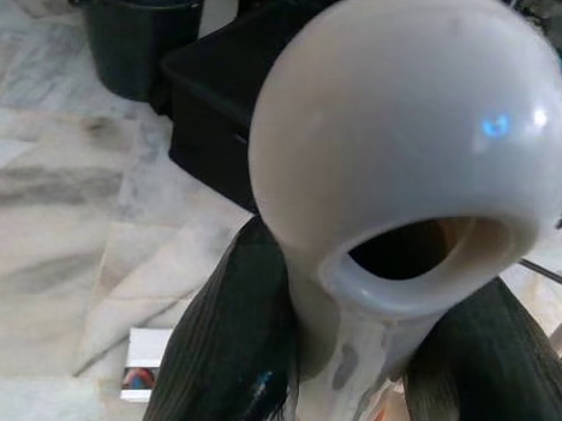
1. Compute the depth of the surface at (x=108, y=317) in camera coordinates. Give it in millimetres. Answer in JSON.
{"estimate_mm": 850}
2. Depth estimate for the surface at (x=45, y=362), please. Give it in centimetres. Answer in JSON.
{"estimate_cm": 79.3}
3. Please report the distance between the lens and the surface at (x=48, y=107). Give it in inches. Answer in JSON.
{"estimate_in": 42.4}
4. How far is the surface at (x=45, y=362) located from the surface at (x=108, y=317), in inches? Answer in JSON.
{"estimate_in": 4.4}
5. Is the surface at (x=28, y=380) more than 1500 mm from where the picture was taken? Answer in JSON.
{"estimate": false}
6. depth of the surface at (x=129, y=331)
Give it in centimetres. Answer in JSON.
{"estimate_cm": 84.0}
